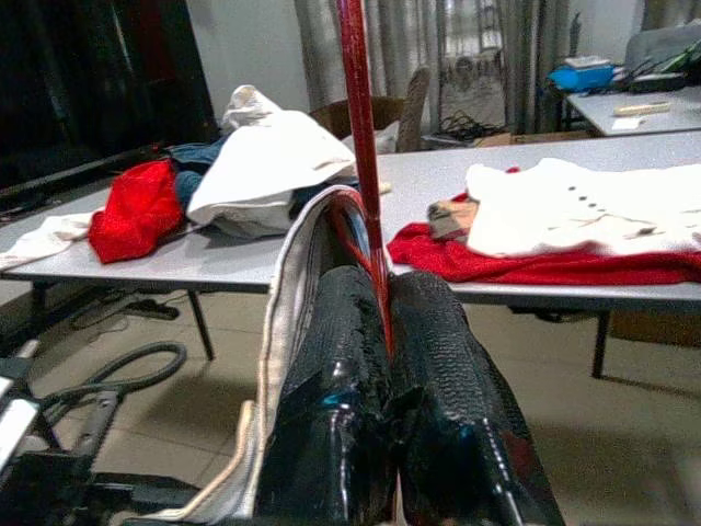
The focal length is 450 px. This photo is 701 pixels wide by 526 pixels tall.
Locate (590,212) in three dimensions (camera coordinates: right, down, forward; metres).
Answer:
(0.301, -0.061, 0.541)

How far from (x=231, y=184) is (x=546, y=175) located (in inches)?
18.45

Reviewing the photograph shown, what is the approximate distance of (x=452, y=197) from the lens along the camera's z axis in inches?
27.33

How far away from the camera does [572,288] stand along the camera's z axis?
426 millimetres

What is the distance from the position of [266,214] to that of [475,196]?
0.304 meters

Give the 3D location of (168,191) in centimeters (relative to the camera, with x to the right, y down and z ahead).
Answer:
(-32.5, -12.4, 77.5)

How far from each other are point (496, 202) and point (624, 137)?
1.870 feet

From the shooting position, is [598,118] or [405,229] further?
[598,118]

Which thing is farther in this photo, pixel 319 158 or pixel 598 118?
pixel 598 118

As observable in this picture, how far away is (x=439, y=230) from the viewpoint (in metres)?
0.549

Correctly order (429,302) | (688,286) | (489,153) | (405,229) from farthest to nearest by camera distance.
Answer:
(489,153) → (405,229) → (688,286) → (429,302)

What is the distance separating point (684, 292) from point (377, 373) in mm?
453

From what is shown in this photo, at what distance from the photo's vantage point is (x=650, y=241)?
1.456 feet

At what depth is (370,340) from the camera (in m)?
0.066

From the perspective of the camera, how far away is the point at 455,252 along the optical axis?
0.508 m

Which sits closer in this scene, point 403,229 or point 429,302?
point 429,302

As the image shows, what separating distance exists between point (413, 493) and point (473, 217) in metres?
0.526

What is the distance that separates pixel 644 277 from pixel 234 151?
53.8 centimetres

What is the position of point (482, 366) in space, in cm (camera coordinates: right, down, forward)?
(1.9, 1.5, 6.2)

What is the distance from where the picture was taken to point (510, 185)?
641 millimetres

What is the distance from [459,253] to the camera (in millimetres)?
505

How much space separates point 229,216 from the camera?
0.660m

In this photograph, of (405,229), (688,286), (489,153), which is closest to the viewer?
(688,286)
